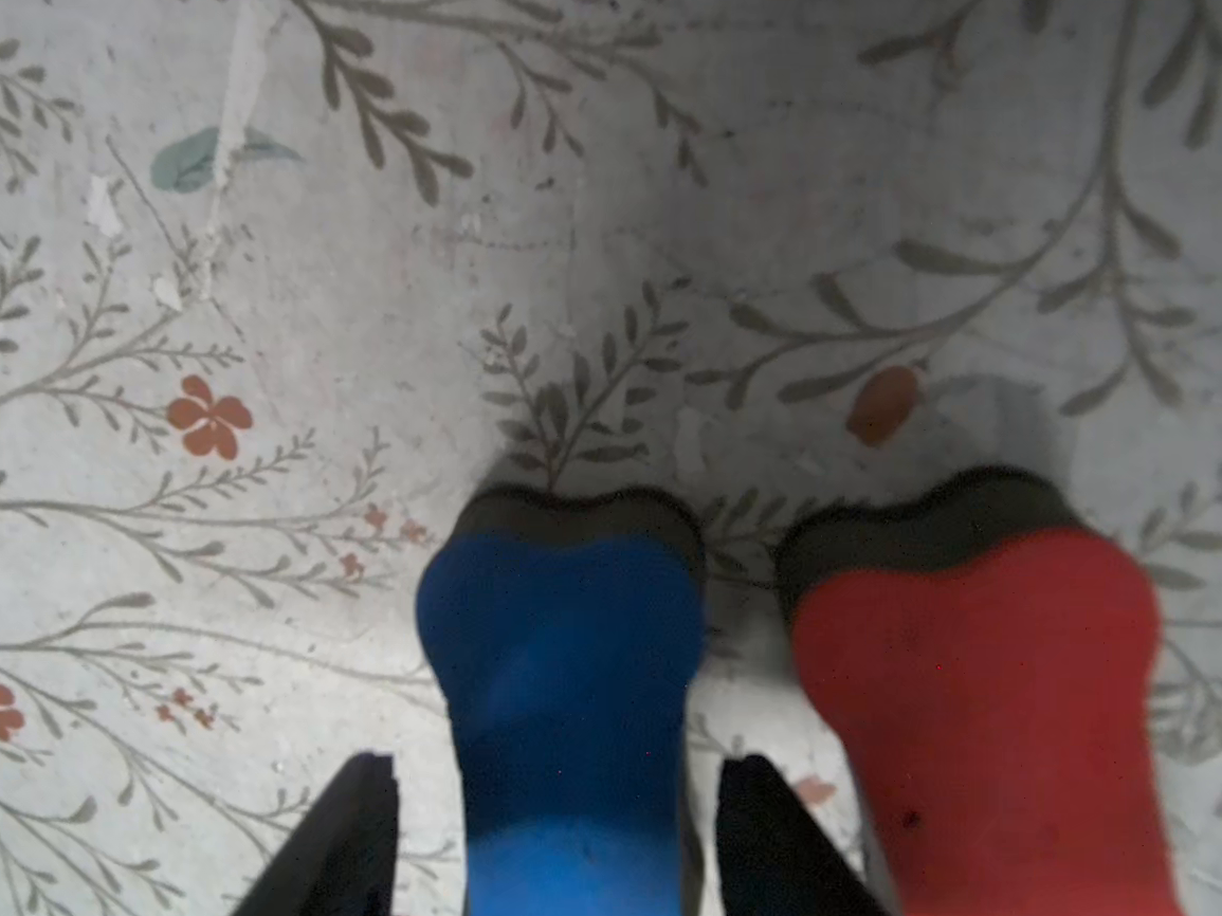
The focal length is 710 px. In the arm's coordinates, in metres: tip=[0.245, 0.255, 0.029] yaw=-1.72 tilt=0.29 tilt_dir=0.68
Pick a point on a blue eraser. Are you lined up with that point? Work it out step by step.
Blue eraser: pixel (571, 644)
Spot straight below the gripper: (567, 792)
Gap right in the image ~ 0.001 m
Gap up in the image ~ 0.021 m
Image right, in the arm's axes = (cos(yaw), sin(yaw)) = (cos(-1.72), sin(-1.72)) = (-0.149, -0.989)
Image up, in the arm's axes = (-sin(yaw), cos(yaw)) = (0.989, -0.149)
Move = gap right * image right + gap up * image up = 0.001 * (-0.149, -0.989) + 0.021 * (0.989, -0.149) = (0.021, -0.004) m
Goal = tip + move = (0.245, 0.255) + (0.021, -0.004) = (0.266, 0.251) m
Length of the move = sqrt(0.021**2 + (-0.004)**2) = 0.021 m
Lined up (within 0.02 m)? 0.021 >= 0.02, so no
